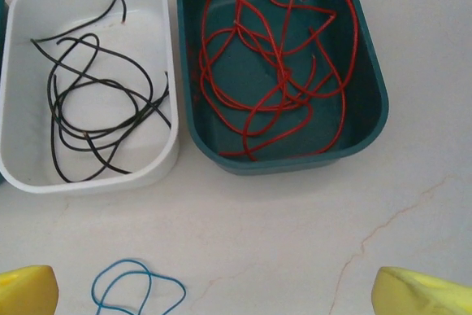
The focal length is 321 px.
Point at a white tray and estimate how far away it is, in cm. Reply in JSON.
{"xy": [9, 165], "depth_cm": 27.5}
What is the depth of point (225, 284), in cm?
28.6
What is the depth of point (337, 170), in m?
0.307
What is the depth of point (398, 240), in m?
0.283
